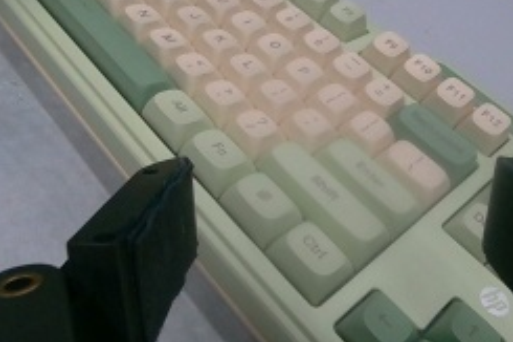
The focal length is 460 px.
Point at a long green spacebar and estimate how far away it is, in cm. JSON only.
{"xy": [130, 70], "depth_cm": 16.9}
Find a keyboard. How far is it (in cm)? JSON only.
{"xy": [218, 61], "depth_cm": 18.8}
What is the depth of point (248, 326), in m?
0.14
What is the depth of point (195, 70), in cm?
17.6
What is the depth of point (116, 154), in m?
0.17
